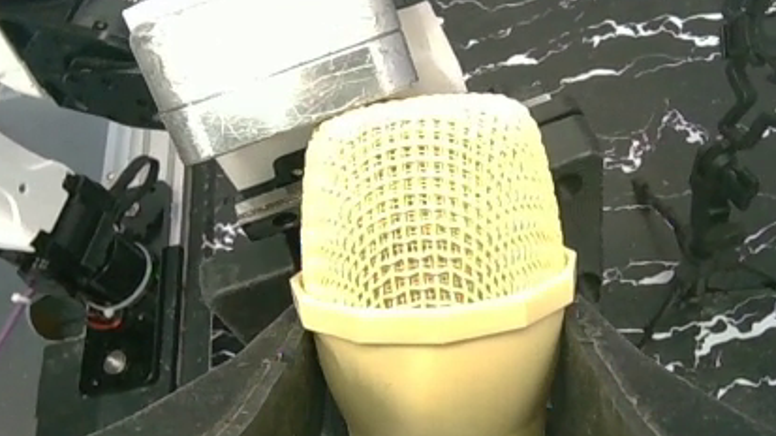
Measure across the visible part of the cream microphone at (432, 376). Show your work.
Physical span ≈ 3.8 cm
Endpoints: (336, 402), (556, 345)
Apparent span = sqrt((556 - 336)^2 + (402 - 345)^2) = 227 px
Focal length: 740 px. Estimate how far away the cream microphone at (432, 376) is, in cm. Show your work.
Depth = focal length * physical span / apparent span = 740 * 3.8 / 227 = 12.4 cm
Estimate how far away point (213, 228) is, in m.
0.67
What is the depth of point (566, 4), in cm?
69.2
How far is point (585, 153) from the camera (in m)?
0.18
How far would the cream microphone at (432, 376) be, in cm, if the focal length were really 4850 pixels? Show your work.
Depth = focal length * physical span / apparent span = 4850 * 3.8 / 227 = 81.2 cm
